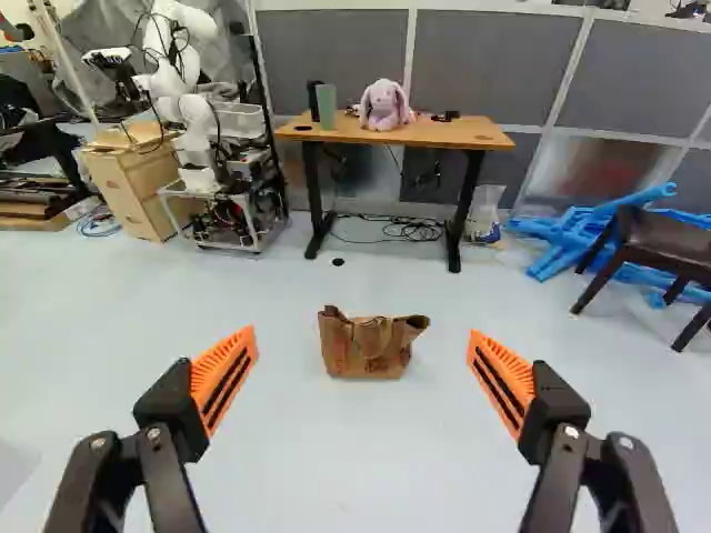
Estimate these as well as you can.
### How about the purple plush rabbit seen at column 386, row 110, does it exceed 0.17m across?
A. No B. Yes
B

### The brown bag seen at column 369, row 347 from the purple plush rabbit seen at column 386, row 110, distance?
A. 1.052m B. 2.292m C. 0.483m
A

### distance camera the purple plush rabbit seen at column 386, row 110
A. 1.739m B. 1.210m
B

